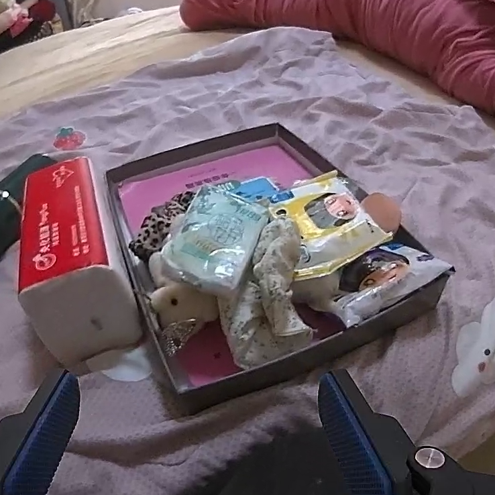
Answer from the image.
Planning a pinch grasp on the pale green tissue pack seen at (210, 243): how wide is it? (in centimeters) Roughly 5.4 centimeters.
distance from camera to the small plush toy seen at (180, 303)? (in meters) About 0.290 meters.
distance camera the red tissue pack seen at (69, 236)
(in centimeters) Roughly 29.8 centimeters.
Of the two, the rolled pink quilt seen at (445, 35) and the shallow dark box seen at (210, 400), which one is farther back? The rolled pink quilt, it's more distant.
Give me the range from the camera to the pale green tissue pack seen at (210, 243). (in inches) 10.7 inches, roughly.
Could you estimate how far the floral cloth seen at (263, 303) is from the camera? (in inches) About 10.1 inches from the camera.
